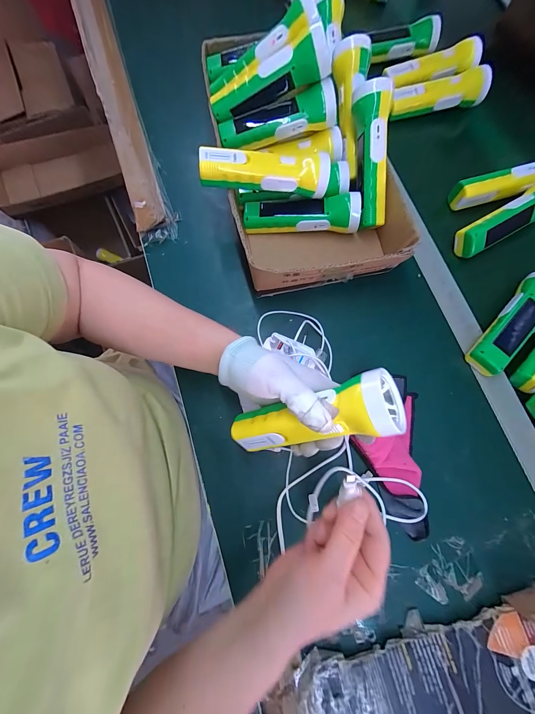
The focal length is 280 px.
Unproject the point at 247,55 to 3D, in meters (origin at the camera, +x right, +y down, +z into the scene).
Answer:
(-0.029, -0.426, 0.389)

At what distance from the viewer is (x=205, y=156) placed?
338 mm

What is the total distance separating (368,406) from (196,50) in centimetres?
95.7

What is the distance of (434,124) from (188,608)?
89.1 cm

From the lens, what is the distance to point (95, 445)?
0.216 m

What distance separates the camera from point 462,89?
489mm

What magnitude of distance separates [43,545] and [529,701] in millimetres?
498

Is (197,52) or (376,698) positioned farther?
(197,52)

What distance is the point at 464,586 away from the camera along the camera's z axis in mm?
324

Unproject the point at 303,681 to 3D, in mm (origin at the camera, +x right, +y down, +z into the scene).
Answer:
(38, 346, 294)

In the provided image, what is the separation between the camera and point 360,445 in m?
0.347

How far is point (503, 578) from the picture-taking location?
0.325 meters

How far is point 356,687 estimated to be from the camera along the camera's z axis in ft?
0.962

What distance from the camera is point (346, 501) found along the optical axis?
9.05 inches

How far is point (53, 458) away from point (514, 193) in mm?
689

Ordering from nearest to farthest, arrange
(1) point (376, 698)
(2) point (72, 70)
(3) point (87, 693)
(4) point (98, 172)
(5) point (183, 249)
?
(3) point (87, 693) → (1) point (376, 698) → (5) point (183, 249) → (4) point (98, 172) → (2) point (72, 70)

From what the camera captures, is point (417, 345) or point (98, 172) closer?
point (417, 345)

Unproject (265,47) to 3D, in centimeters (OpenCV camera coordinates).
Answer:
(-0.3, -42.5, 37.9)

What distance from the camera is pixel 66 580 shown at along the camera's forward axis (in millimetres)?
175

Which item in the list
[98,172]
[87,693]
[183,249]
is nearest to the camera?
[87,693]

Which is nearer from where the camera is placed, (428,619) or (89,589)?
(89,589)

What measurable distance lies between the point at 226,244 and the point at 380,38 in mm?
516

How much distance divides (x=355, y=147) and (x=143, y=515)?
52.4 centimetres
